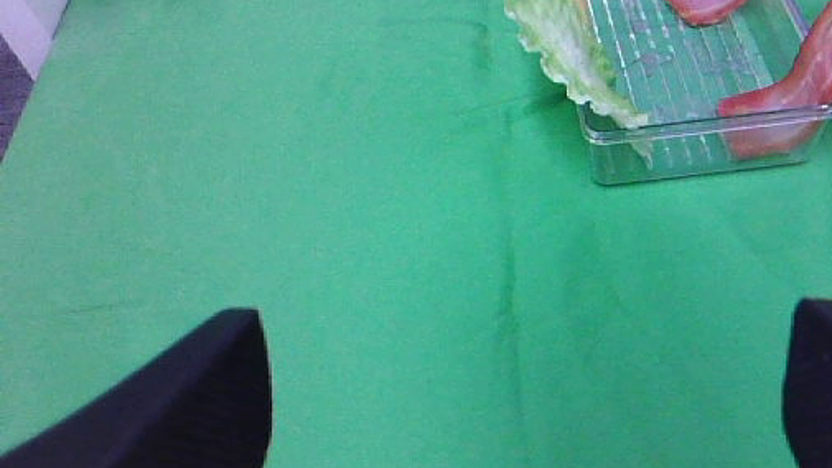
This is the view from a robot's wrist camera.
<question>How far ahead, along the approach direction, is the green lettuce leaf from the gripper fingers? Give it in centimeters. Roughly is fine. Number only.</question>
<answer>33</answer>
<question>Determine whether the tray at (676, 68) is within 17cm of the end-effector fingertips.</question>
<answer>no</answer>
